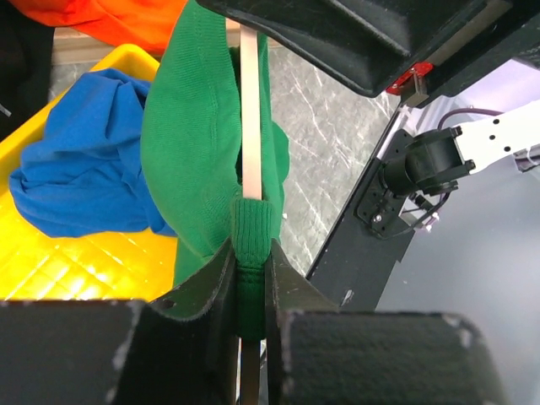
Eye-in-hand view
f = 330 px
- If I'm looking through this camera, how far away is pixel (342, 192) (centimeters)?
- about 53.1 cm
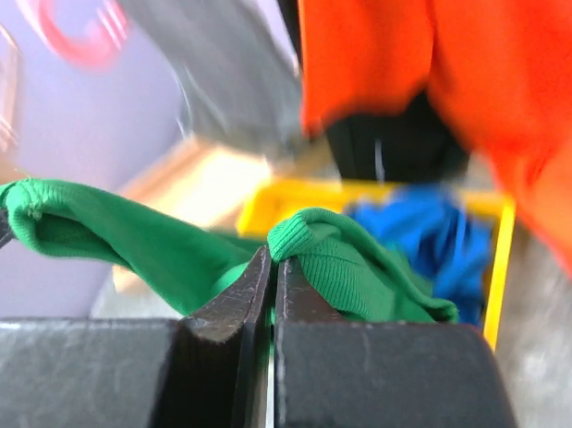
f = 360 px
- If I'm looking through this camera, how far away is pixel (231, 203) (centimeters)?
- about 62.1 cm
